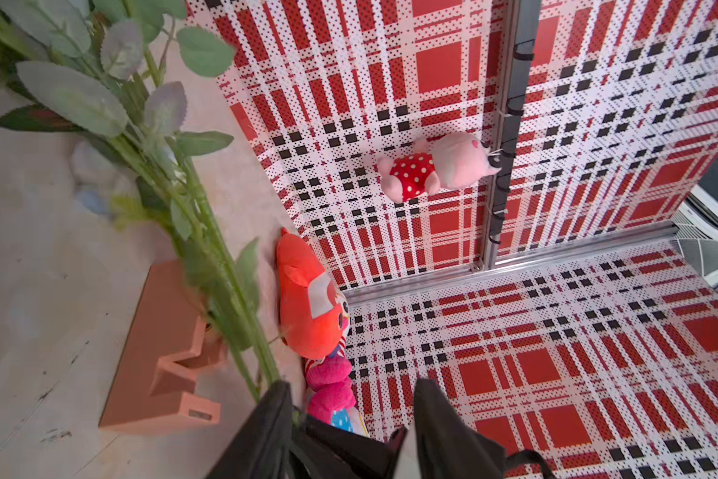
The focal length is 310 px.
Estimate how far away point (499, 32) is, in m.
0.471
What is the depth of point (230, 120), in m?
0.477
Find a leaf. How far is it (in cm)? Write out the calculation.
Location: (67, 90)
Edge pixels: (60, 115), (82, 74)
Size in pixels = √((82 − 60)² + (115 − 74)²) = 47 px
Actual size ≈ 2.2 cm
Distance = focal length × actual size / size in pixels = 310 × 2.2 / 47 = 14.5 cm
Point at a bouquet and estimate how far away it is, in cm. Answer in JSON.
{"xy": [48, 15], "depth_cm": 15.3}
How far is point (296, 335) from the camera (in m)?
0.453
